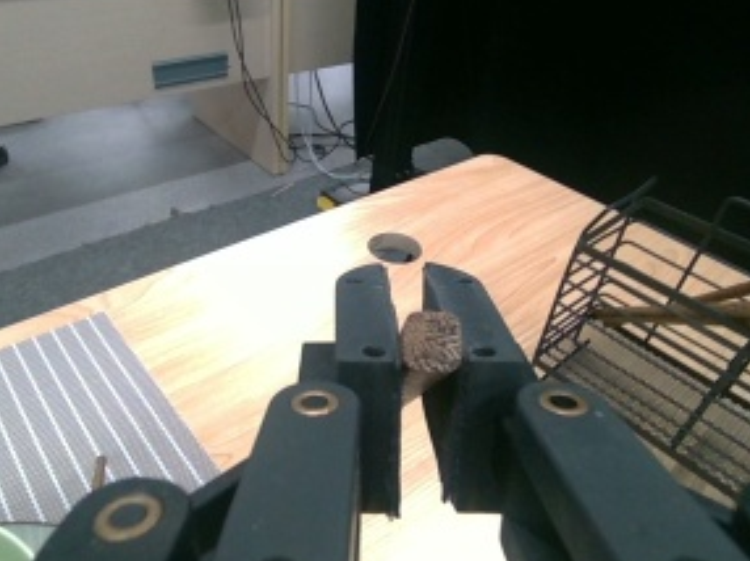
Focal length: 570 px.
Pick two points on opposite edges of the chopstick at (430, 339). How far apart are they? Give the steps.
True span ≈ 1.2 cm
Edges: (429, 310), (433, 383)
Span in the image = √((433 − 429)² + (383 − 310)²) = 73 px
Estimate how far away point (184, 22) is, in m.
1.42
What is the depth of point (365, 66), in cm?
150.7
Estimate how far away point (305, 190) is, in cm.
181.7
